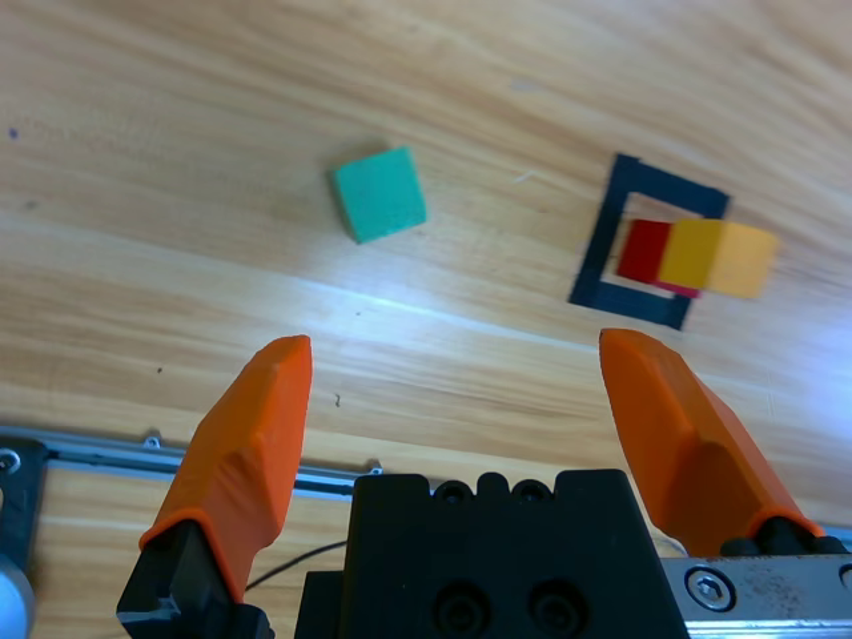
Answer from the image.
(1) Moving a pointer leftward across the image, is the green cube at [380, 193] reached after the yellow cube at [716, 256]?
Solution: yes
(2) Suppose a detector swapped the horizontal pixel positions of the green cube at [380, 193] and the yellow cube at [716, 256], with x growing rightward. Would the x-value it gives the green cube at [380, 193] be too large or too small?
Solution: too large
